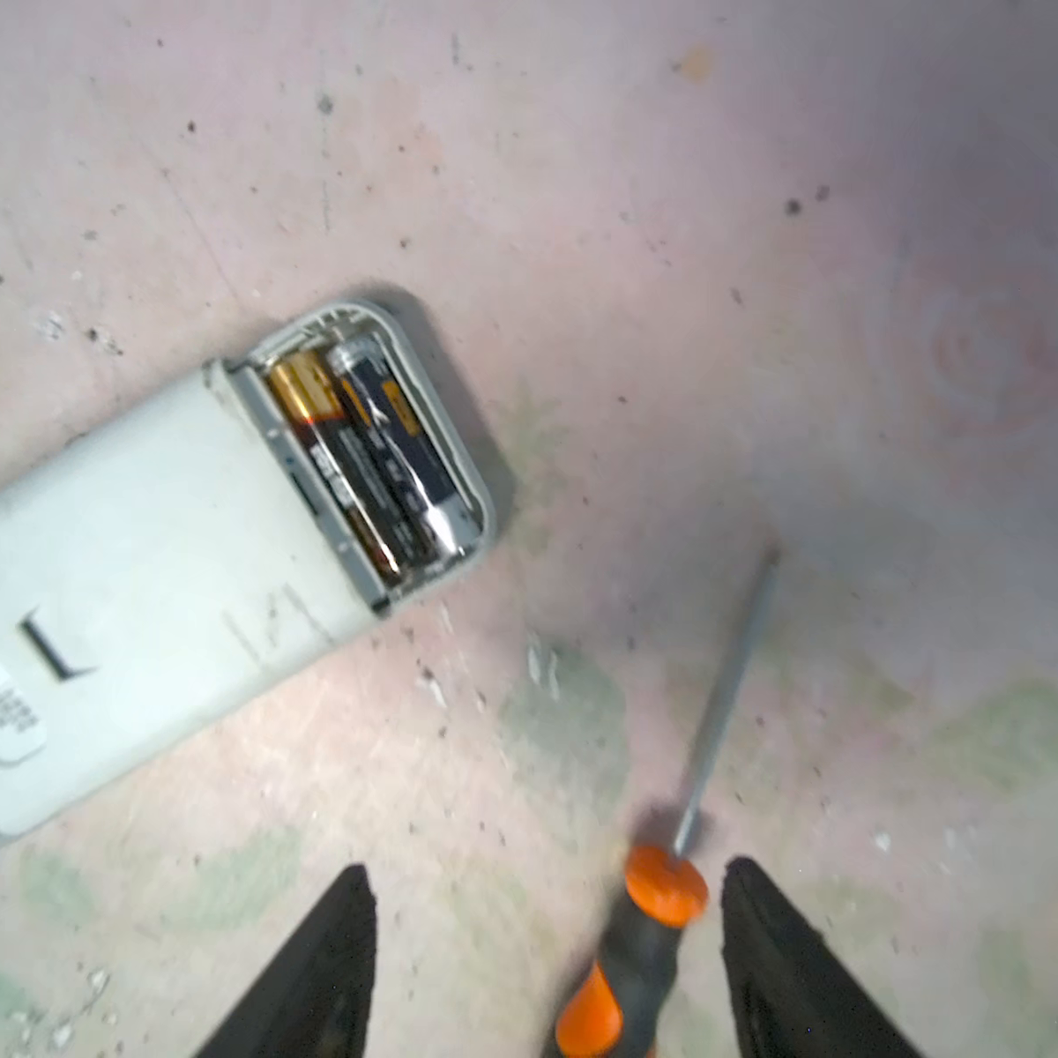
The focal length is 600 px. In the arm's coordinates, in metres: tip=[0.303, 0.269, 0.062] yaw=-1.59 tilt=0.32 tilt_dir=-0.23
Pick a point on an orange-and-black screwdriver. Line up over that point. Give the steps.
Orange-and-black screwdriver: pixel (643, 935)
Spot straight below the gripper: (519, 751)
Offset right in the image: about 0.028 m
Offset up in the image: about -0.039 m
Image right, in the arm's axes = (cos(yaw), sin(yaw)) = (cos(-1.59), sin(-1.59)) = (-0.019, -1.000)
Image up, in the arm's axes = (-sin(yaw), cos(yaw)) = (1.000, -0.019)
Move = offset right * image right + offset up * image up = 0.028 * (-0.019, -1.000) + (-0.039) * (1.000, -0.019) = (-0.040, -0.027) m
Target = tip + move = (0.303, 0.269) + (-0.040, -0.027) = (0.263, 0.242) m
Length of the move = sqrt((-0.040)^2 + (-0.027)^2) = 0.048 m
Lined up before the move (within 0.02 m)? 0.048 >= 0.02, so no
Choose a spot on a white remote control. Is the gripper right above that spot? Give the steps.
White remote control: pixel (75, 632)
Spot straight below the gripper: (519, 751)
Offset right in the image: about -0.085 m
Offset up in the image: about 0.034 m
Image right, in the arm's axes = (cos(yaw), sin(yaw)) = (cos(-1.59), sin(-1.59)) = (-0.019, -1.000)
Image up, in the arm's axes = (-sin(yaw), cos(yaw)) = (1.000, -0.019)
Move = offset right * image right + offset up * image up = -0.085 * (-0.019, -1.000) + 0.034 * (1.000, -0.019) = (0.036, 0.084) m
Target = tip + move = (0.303, 0.269) + (0.036, 0.084) = (0.339, 0.353) m
Length of the move = sqrt(0.036^2 + 0.084^2) = 0.091 m
Lined up (within 0.02 m)? 0.091 >= 0.02, so no
